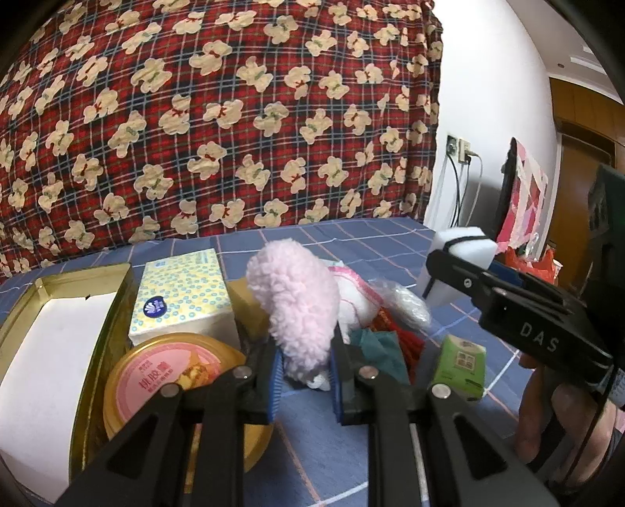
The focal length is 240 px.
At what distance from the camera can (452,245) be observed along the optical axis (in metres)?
0.132

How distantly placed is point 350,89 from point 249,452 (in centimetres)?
61.3

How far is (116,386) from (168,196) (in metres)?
0.377

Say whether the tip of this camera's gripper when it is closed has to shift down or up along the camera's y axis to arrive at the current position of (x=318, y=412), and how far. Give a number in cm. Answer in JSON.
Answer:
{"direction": "down", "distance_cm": 7.4}

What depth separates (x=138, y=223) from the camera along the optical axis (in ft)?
1.229

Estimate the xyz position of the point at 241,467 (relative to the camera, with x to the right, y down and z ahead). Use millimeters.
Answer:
(-17, 52, 44)

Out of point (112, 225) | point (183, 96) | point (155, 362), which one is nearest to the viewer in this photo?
point (155, 362)

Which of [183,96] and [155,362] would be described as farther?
[183,96]

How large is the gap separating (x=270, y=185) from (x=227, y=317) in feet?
1.190

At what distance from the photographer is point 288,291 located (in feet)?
0.326

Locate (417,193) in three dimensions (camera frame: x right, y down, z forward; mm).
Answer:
(323, -212, 610)

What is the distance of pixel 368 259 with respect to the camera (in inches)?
15.42

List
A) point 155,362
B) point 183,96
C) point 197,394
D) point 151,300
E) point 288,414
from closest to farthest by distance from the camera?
point 197,394, point 155,362, point 288,414, point 151,300, point 183,96

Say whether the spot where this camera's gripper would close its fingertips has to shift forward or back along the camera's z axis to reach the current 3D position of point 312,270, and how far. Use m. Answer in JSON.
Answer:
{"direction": "back", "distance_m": 0.020}

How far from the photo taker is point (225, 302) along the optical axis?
18.6 cm

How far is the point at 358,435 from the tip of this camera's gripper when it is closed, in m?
0.095

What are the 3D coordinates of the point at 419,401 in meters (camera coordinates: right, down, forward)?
(0.038, 0.044, 0.063)

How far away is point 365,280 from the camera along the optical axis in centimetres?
33.2

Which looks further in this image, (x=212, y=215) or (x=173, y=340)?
(x=212, y=215)

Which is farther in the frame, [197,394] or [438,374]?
[438,374]

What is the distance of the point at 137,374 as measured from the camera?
110 mm

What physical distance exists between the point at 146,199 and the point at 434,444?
0.489 meters

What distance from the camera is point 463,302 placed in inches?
11.37

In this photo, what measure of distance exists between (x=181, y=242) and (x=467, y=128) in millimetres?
984

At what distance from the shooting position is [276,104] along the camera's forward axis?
1.254 feet

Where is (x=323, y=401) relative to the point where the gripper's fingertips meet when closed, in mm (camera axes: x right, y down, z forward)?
(14, 69, 33)

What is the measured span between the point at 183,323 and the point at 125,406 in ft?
0.269
